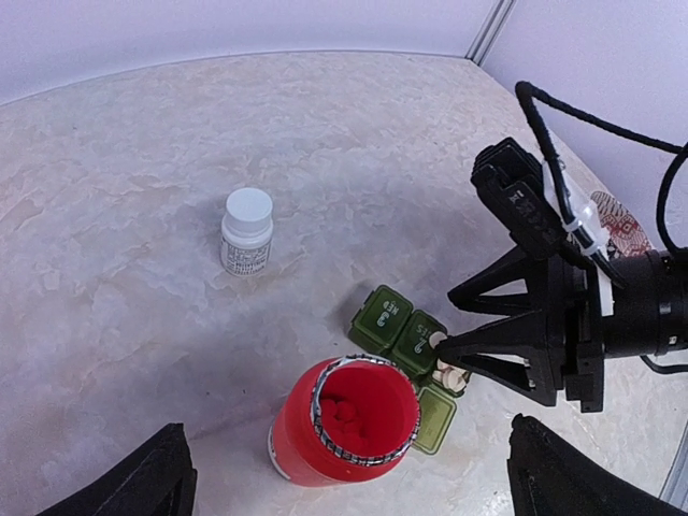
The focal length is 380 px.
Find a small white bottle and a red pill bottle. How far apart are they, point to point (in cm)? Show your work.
Small white bottle: at (247, 220), depth ≈ 21.6 cm
Red pill bottle: at (309, 459), depth ≈ 12.6 cm
Gap across the image ≈ 10.5 cm
Depth gap = 21.6 - 12.6 = 9.0 cm
Distance = √(gap across the image² + depth gap²) = √(10.5² + 9.0²) = 13.8 cm
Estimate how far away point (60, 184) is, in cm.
25.5
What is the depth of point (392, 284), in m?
0.29
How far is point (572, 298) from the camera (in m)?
0.17
